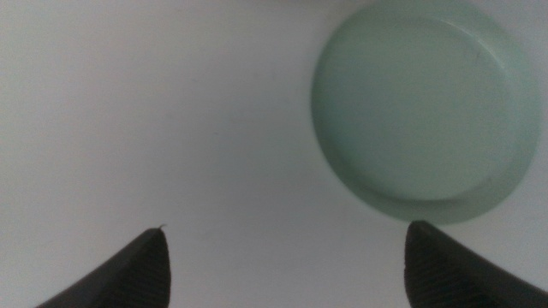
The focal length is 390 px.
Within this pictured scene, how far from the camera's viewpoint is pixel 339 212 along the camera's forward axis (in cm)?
28.6

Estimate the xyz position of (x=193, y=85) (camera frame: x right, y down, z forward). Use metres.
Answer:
(-0.059, -0.051, 0.290)

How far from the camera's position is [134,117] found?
28.2 centimetres

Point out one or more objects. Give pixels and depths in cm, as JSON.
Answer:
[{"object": "mint bowl", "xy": [424, 108], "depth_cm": 30.5}]

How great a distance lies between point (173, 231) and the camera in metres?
0.273

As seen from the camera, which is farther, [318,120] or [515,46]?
[515,46]

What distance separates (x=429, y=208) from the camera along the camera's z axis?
0.297m

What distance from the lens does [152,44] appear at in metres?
0.292

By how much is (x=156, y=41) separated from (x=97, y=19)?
4.6cm

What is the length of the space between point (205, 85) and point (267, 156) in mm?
71

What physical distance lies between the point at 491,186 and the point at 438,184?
0.042 metres

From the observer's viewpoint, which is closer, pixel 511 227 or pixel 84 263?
pixel 84 263

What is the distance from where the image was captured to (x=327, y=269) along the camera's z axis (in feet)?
0.920

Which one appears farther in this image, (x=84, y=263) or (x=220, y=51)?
(x=220, y=51)

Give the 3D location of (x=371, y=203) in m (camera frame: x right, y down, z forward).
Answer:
(0.073, 0.037, 0.292)

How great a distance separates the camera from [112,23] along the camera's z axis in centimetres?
29.1

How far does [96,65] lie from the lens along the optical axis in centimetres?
28.5

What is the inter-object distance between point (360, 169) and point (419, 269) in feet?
0.625
